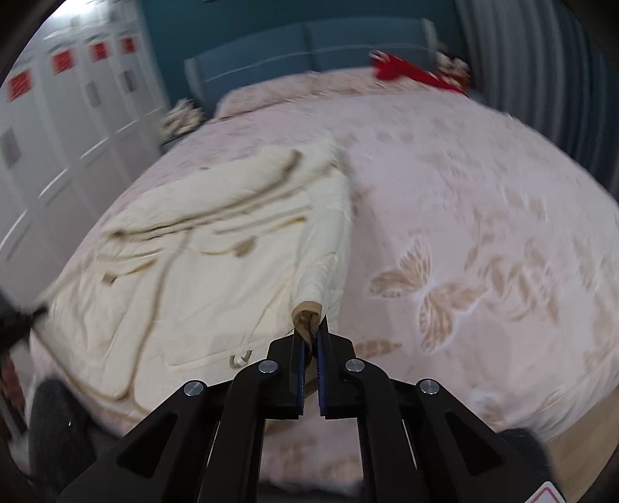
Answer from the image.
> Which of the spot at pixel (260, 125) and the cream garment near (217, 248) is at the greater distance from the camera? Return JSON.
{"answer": "spot at pixel (260, 125)"}
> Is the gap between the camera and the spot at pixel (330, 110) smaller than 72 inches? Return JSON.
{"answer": true}
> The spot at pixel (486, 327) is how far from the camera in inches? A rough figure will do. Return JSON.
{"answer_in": 7}
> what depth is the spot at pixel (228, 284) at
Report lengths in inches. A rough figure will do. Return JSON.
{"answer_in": 10}
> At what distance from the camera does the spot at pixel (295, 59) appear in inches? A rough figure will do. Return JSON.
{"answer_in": 50}
